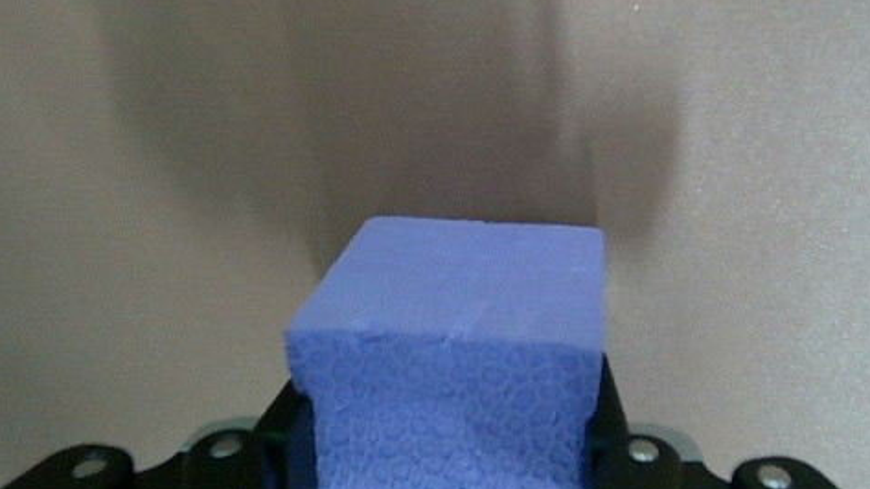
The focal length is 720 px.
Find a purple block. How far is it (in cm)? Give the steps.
Pixel: (446, 348)
Edges: (308, 395), (596, 395)
Span in pixels = 596 − 308 = 288 px
True span ≈ 5.4 cm
Distance = focal length × true span / span in pixels = 720 × 5.4 / 288 = 13.5 cm
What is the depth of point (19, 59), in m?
0.20
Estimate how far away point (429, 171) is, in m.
0.18
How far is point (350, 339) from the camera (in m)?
0.12
